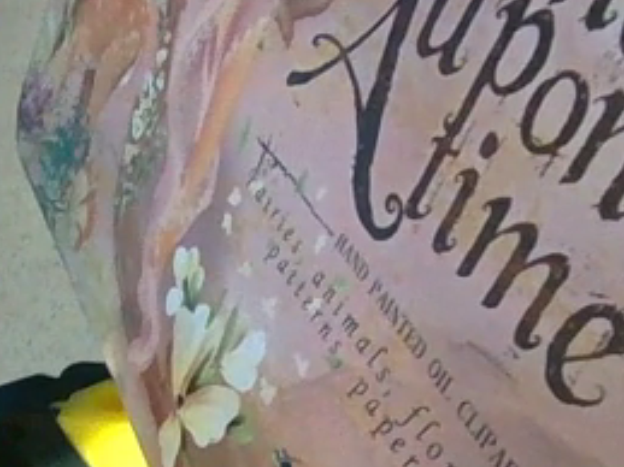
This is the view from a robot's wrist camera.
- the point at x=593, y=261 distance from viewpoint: 8.8 cm
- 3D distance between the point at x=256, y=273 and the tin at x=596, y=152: 6.2 cm
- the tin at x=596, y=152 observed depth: 9.0 cm
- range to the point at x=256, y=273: 14.0 cm
